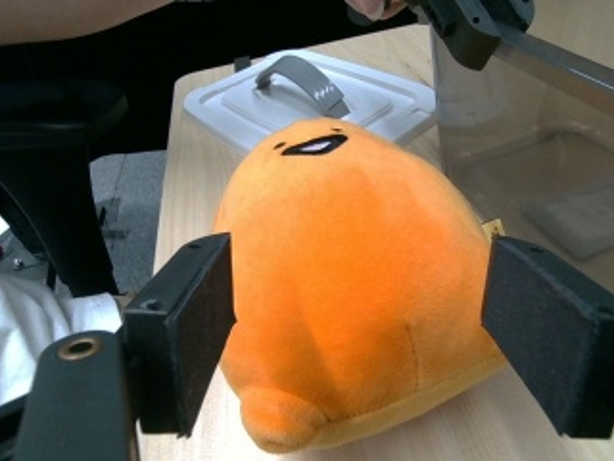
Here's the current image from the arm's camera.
Tell me the distance from the viewpoint to pixel (329, 381).
[1] 13 cm [2] 4 cm [3] 24 cm [4] 7 cm
[1]

Tell me how far into the scene pixel (611, 350) sits, measured from the camera.
[1] 12 cm [2] 2 cm [3] 6 cm [4] 3 cm
[3]

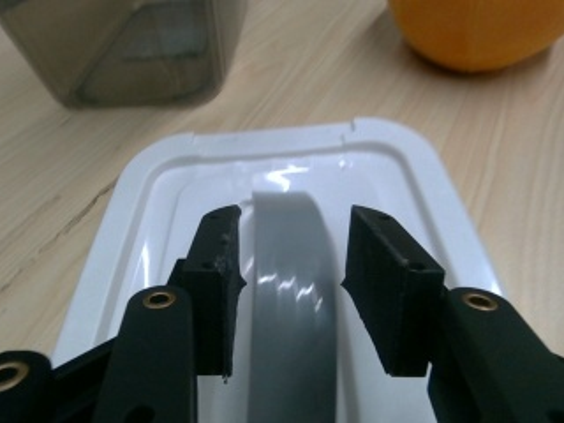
Tell me the distance from the viewpoint to pixel (22, 259).
[1] 19 cm [2] 41 cm
[1]

Tell me how far into the scene pixel (450, 358) sits, measured from the camera.
[1] 7 cm [2] 5 cm
[1]

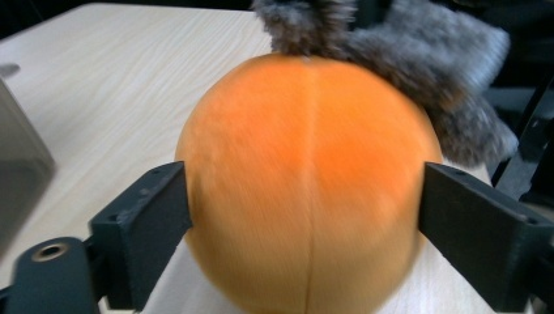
Tell me the distance from the viewpoint to pixel (146, 165).
[1] 36 cm [2] 22 cm
[2]

Tell me how far into the scene pixel (461, 26) sits, measured from the camera.
[1] 10 cm [2] 21 cm
[1]

